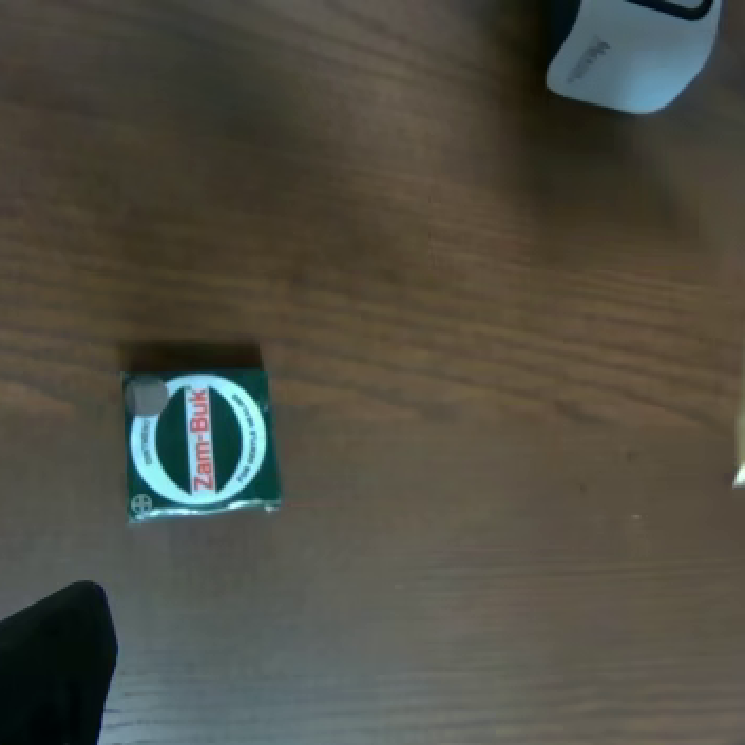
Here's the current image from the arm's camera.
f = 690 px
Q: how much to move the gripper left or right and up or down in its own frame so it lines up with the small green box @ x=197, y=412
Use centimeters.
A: Left by 10.2 centimeters, then down by 7.0 centimeters.
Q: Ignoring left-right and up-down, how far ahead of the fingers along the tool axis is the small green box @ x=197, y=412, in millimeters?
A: Approximately 188 millimeters.
